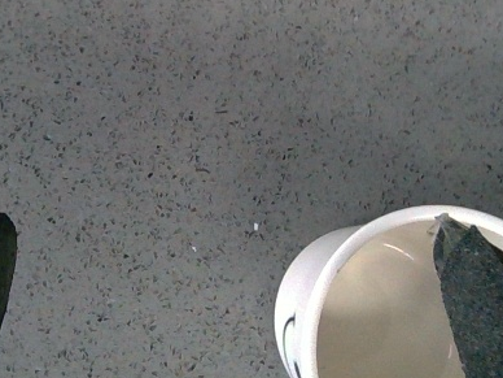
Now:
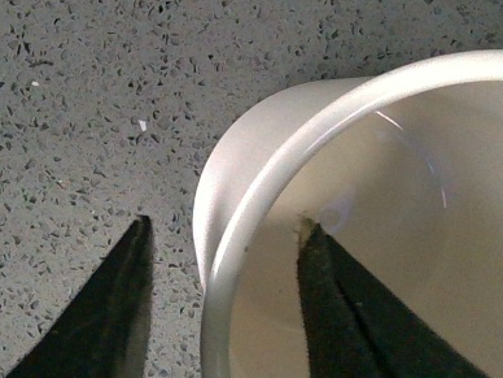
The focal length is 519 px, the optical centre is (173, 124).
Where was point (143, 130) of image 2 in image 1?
[255, 229]
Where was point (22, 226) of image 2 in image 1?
[161, 270]
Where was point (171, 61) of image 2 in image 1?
[283, 191]
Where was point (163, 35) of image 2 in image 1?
[282, 174]
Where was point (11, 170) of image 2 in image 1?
[164, 232]
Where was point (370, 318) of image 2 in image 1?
on the gripper
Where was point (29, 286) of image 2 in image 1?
[153, 313]
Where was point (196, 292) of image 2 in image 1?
[264, 352]
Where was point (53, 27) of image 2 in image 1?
[216, 151]
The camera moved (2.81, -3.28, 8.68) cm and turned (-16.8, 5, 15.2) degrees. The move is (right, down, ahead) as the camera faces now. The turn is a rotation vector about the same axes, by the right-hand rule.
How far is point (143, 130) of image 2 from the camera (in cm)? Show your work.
In image 1: (255, 229)
Lens distortion: small
With the camera's turn undone = (255, 229) rotated by (16.8, -5, -15.2) degrees = (213, 58)
Shift in y = 58 - 130 = -72 px
Pixels from centre = 58 - 124 = -66 px
Depth = (focal length * move down - pixels from centre * move ahead) / shift = (519 * (-3.28) - (-66) * 8.68) / (-72) = (-1702.32 - (-572.88)) / (-72) = -1129.44 / (-72) = 15.7 cm
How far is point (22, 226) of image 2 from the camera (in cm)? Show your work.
In image 1: (161, 270)
Lens distortion: small
With the camera's turn undone = (161, 270) rotated by (16.8, -5, -15.2) degrees = (135, 120)
Shift in x = 135 - 22 = 113 px
Pixels from centre = 135 - 173 = -38 px
Depth = (focal length * move right - pixels from centre * move ahead) / shift = (519 * 2.81 - (-38) * 8.68) / 113 = (1458.39 - (-329.84)) / 113 = 1788.23 / 113 = 15.8 cm
